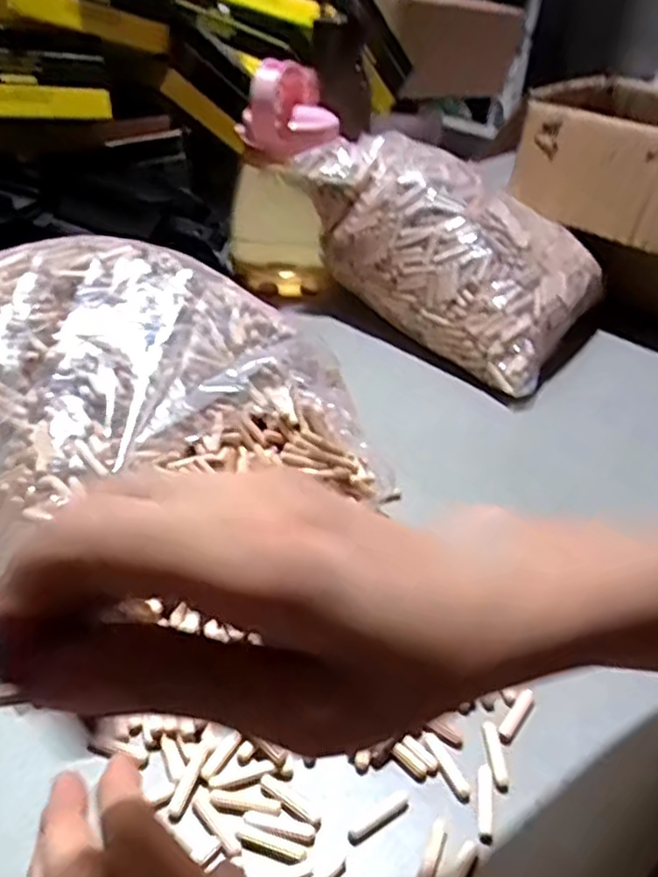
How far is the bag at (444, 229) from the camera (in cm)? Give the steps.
Opposite edges: (242, 114), (564, 334)
True size ≈ 37.6 cm
Apparent size = √((564 − 242)² + (334 − 114)²) = 390 px
Focal length ≈ 700 px
Depth = focal length × true size ÷ apparent size = 700 × 37.6 ÷ 390 = 67.5 cm
